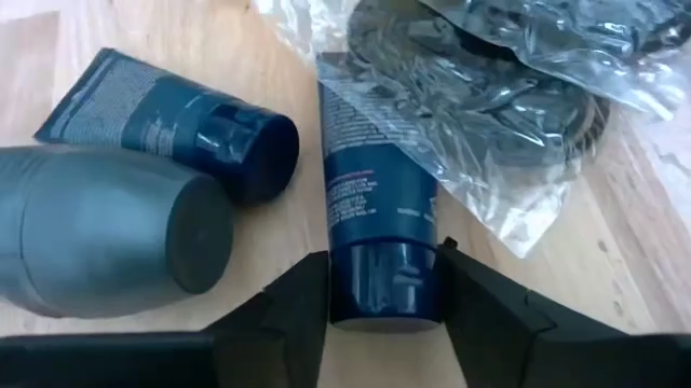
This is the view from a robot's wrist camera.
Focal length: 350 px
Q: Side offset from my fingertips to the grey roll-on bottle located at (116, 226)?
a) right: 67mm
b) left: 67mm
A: b
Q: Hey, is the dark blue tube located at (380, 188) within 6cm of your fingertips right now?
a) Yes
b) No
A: a
